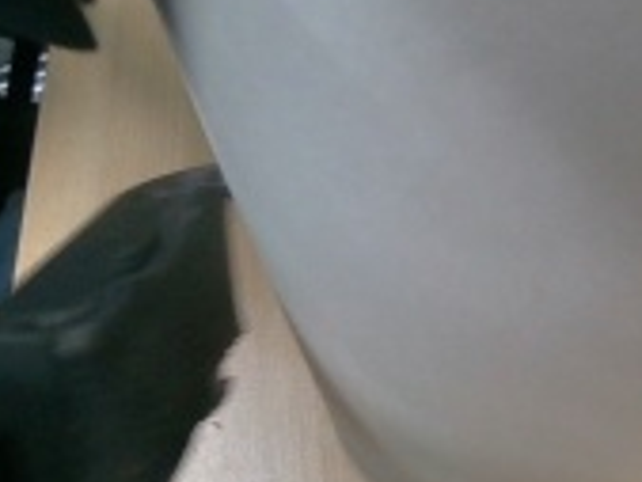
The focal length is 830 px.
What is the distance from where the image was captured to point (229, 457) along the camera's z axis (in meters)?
0.210

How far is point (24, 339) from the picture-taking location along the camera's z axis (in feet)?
0.231

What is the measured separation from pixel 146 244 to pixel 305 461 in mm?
130

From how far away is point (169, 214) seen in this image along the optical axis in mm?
89

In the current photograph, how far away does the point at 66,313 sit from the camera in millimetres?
72

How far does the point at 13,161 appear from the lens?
1.025 ft

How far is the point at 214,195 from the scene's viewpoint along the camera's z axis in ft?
0.306

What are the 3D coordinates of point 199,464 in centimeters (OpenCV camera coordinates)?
(-2.7, 5.3, 21.3)

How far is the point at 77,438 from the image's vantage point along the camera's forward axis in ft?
0.236

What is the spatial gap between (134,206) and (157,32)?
231 mm

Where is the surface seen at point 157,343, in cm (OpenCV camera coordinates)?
(-1.4, 0.9, 8.1)

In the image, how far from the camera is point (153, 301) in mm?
80

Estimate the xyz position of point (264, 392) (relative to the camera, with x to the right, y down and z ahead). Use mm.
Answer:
(-13, 37, 216)

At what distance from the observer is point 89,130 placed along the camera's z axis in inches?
11.50
